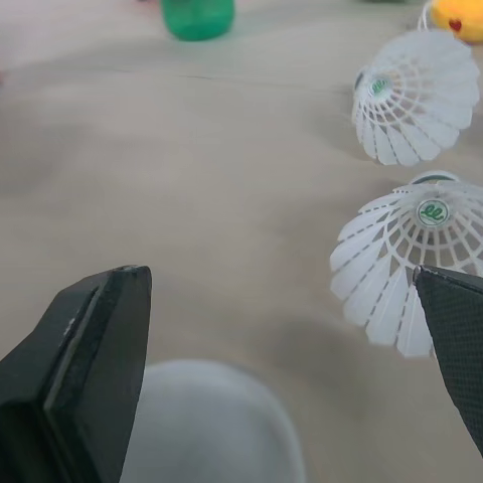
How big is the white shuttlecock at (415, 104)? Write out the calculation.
Real span ≈ 6.5 cm
Opposite edges: (415, 31), (415, 163)
Span in pixels = 163 - 31 = 132 px
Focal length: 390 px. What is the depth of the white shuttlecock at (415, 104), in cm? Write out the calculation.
Distance from the camera = focal length · real span / span in pixels = 390 · 6.5 / 132 = 19.2 cm
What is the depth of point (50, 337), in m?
0.062
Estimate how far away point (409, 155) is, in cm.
19.2
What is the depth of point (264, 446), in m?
0.104
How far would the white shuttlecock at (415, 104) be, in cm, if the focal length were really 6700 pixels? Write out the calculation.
Distance from the camera = focal length · real span / span in pixels = 6700 · 6.5 / 132 = 329.9 cm
